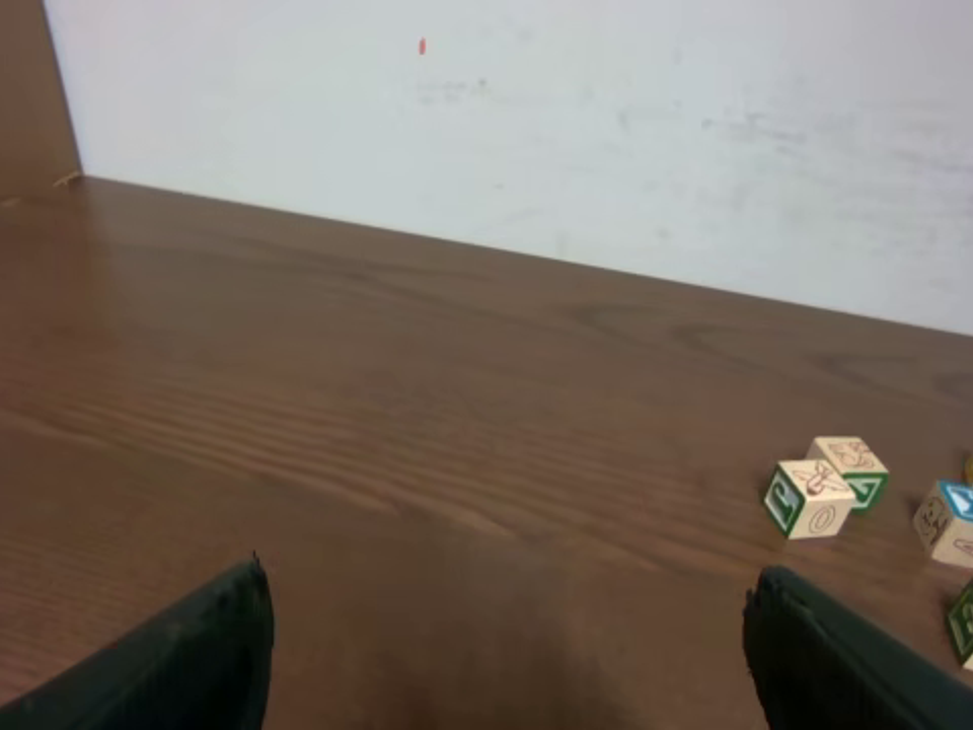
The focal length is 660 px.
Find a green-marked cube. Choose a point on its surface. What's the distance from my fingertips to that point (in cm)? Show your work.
Where the fingertips would meet: at (504, 599), depth ≈ 9.5 cm
Green-marked cube: at (860, 467), depth ≈ 35.2 cm
Forward = object depth - fingertip depth = 35.2 - 9.5 = 25.7 cm
Right of the fingertips ≈ 18.9 cm
Down from the fingertips ≈ 2.1 cm
Total distance = √(forward² + right² + down²) = √(25.7² + 18.9² + 2.1²) = 32.0 cm
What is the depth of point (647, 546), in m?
0.33
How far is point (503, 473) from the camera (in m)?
0.36
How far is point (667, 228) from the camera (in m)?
0.58
